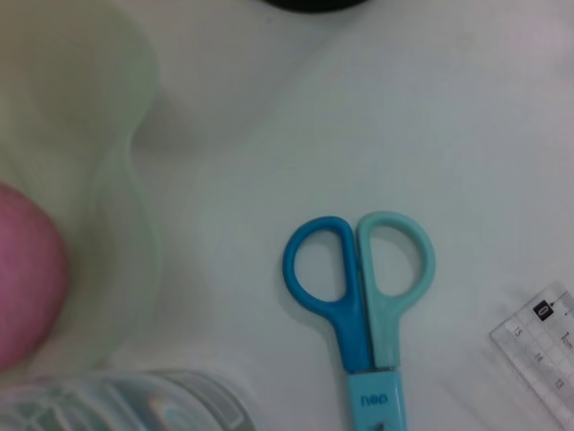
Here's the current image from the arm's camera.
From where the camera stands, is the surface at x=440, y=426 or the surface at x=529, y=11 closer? the surface at x=440, y=426
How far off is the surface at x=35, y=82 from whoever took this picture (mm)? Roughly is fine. 242 millimetres
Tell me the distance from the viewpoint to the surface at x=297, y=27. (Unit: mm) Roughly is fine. 248 millimetres
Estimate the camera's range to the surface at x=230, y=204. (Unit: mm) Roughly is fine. 232 millimetres
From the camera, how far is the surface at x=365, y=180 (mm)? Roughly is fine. 232 millimetres
